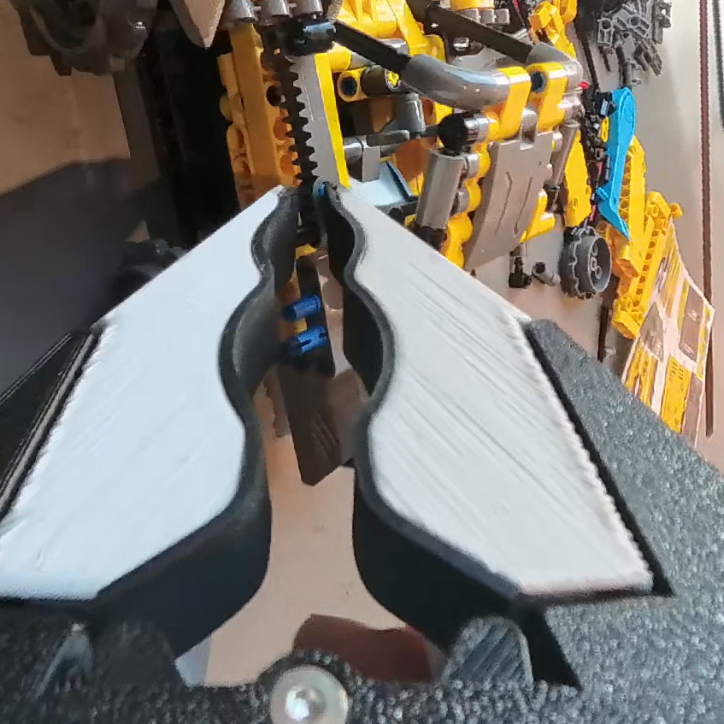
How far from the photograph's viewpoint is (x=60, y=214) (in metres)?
0.164

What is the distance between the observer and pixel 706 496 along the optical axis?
0.259 feet

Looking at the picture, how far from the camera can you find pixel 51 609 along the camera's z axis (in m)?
0.064

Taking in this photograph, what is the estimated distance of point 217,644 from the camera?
224mm

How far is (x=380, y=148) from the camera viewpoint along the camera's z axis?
16.1 centimetres

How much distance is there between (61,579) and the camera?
0.066 metres

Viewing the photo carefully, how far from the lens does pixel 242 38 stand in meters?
0.144

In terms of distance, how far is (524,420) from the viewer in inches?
3.36

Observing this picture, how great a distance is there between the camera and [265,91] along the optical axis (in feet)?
0.475
